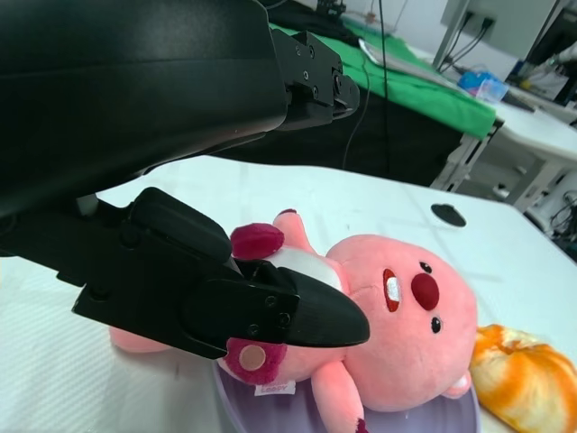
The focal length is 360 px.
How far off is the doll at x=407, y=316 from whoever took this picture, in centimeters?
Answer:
21.0
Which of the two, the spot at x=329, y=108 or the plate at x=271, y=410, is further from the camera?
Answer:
plate at x=271, y=410
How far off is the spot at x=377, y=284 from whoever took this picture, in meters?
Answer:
0.218
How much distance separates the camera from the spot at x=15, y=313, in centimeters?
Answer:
23.9
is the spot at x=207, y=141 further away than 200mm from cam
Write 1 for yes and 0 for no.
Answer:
0
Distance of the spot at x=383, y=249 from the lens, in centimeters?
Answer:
23.6
